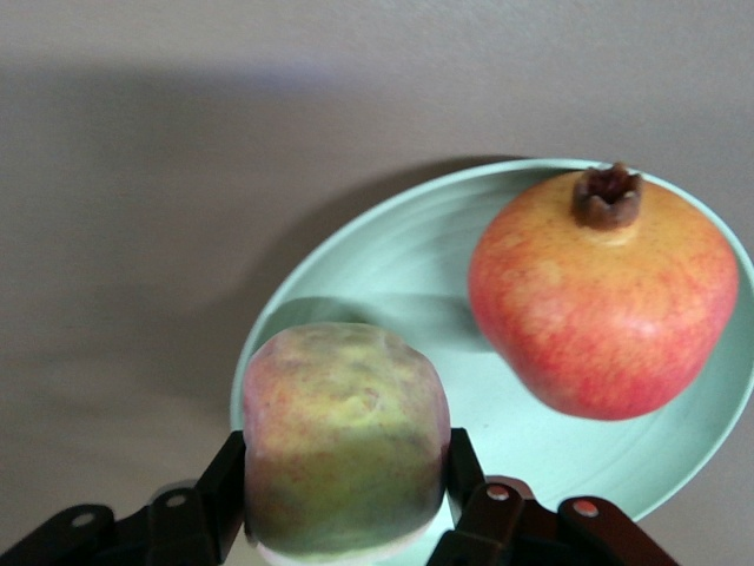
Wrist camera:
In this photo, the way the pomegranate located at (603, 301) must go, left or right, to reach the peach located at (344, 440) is left.
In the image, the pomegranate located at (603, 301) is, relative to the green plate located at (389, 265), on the right.
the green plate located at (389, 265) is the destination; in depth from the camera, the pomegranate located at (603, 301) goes farther
